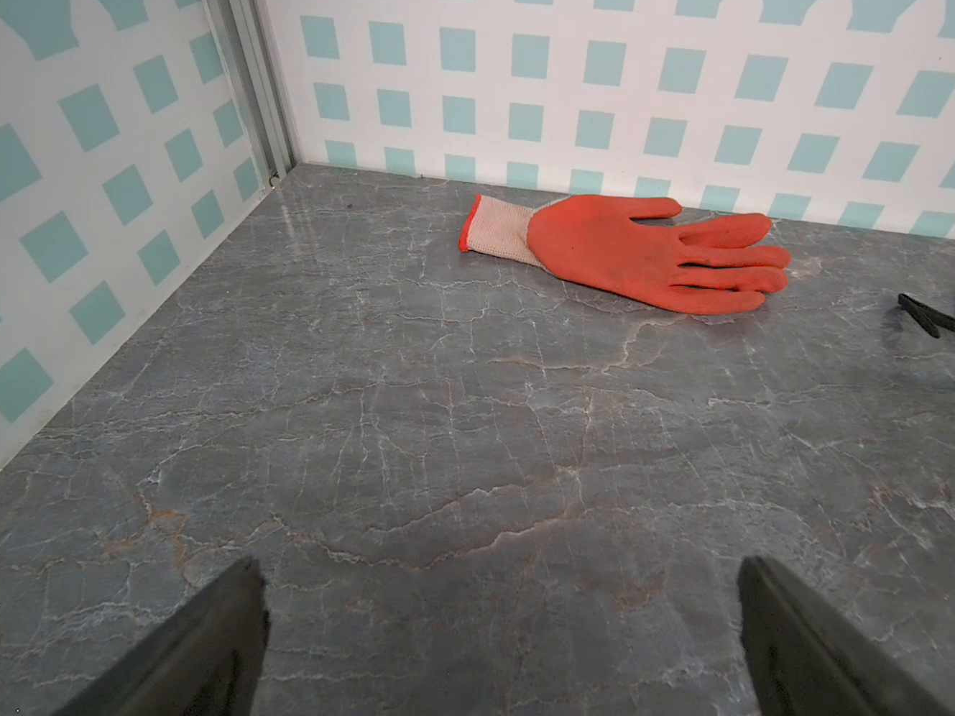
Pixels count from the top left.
Would nudging the orange glove a little to the right in the camera's view make the gap between the orange glove and the gripper smaller or larger? Answer: larger
From the camera's view, which way should the gripper move to reach the orange glove: left or right? Answer: right
